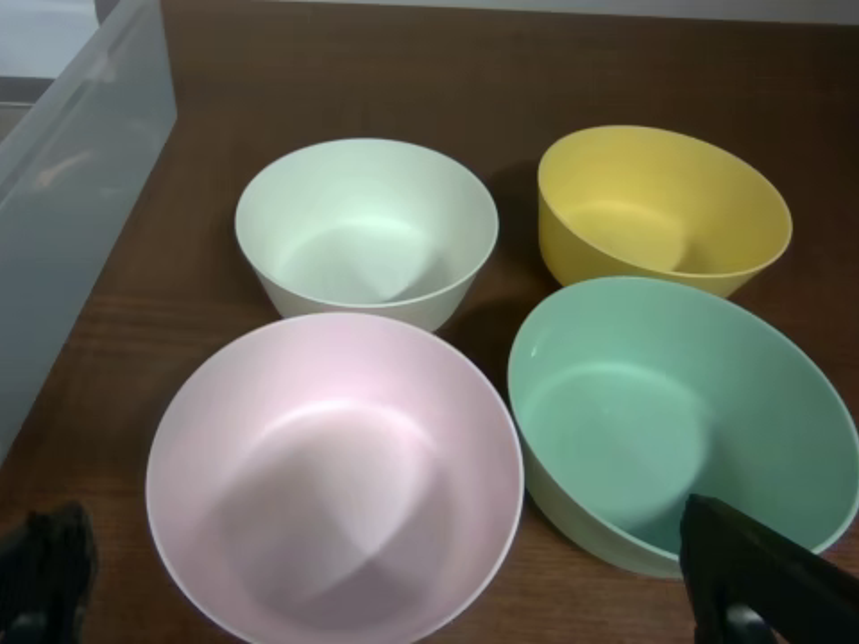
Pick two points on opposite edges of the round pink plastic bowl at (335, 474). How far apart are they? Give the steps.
Real size ≈ 11.9 cm
Opposite edges: (145, 478), (523, 478)
Apparent size = 523 - 145 = 378 px
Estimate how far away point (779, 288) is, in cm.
31.1
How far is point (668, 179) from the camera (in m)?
0.326
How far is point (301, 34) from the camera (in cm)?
50.0
